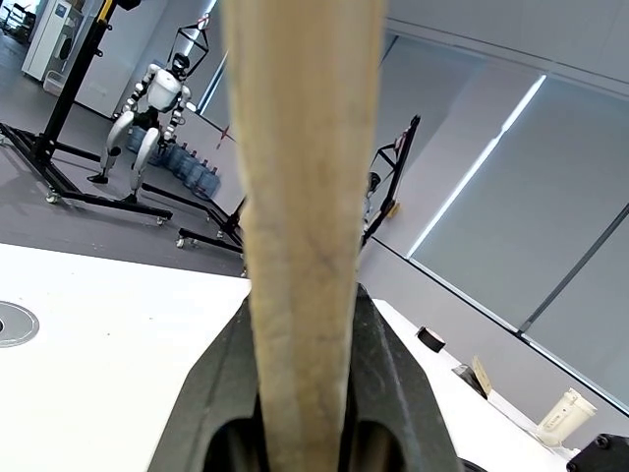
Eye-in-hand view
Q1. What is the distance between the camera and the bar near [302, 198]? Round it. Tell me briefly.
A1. Estimated at 4 centimeters.

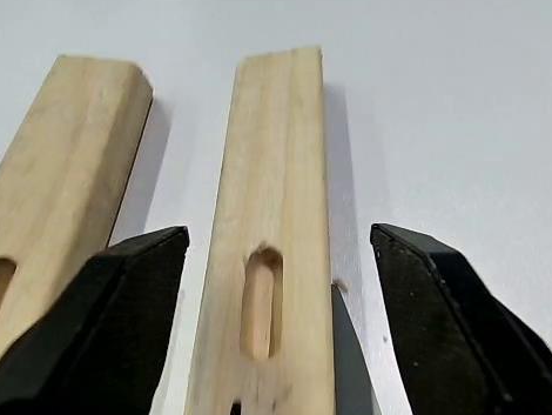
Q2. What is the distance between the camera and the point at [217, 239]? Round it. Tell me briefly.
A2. Estimated at 11 centimeters.

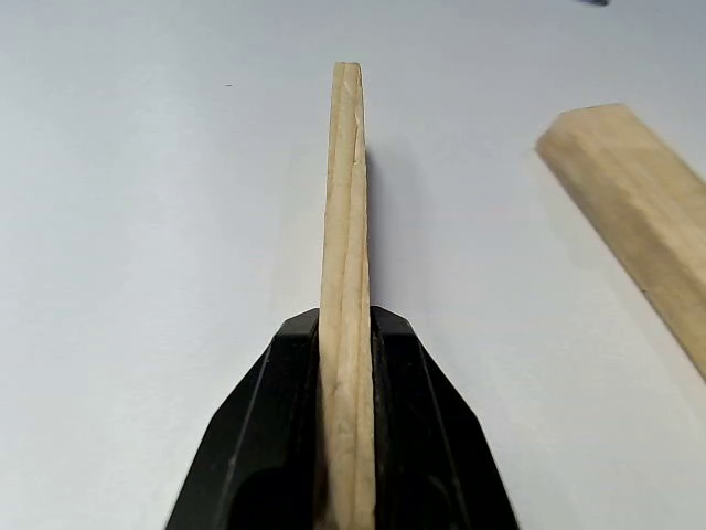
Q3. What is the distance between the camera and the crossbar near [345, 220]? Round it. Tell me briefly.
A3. Estimated at 10 centimeters.

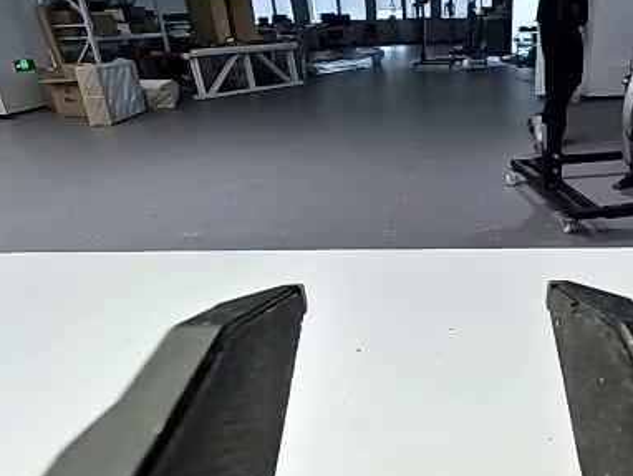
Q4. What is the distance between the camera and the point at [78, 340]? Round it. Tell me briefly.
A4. Estimated at 37 centimeters.

